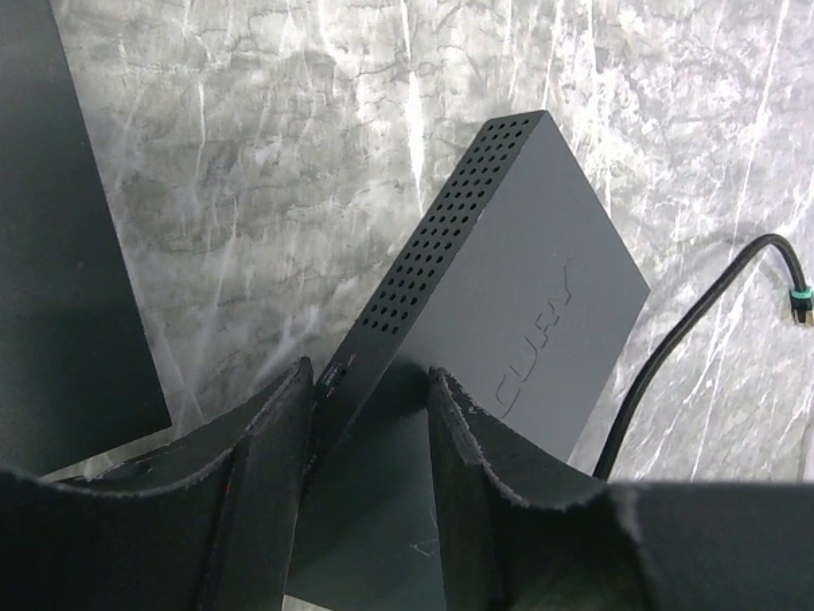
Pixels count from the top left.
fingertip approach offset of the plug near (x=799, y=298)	186 mm
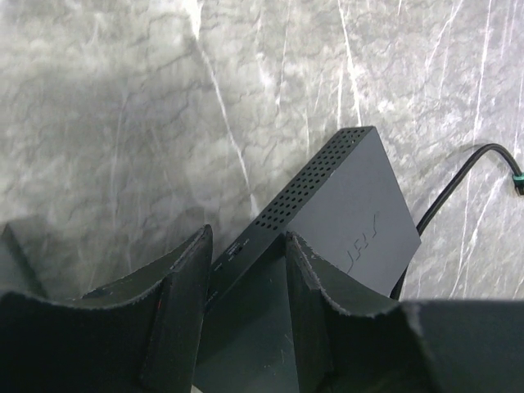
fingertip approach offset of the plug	188 mm
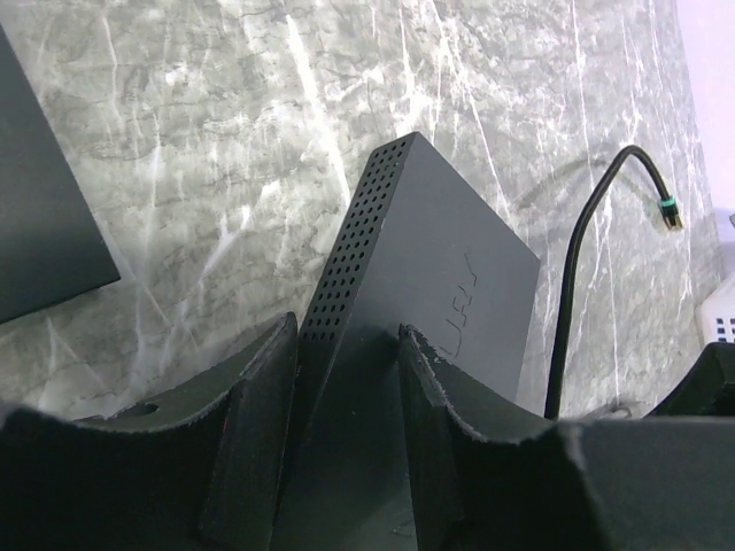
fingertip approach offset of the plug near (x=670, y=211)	252 mm
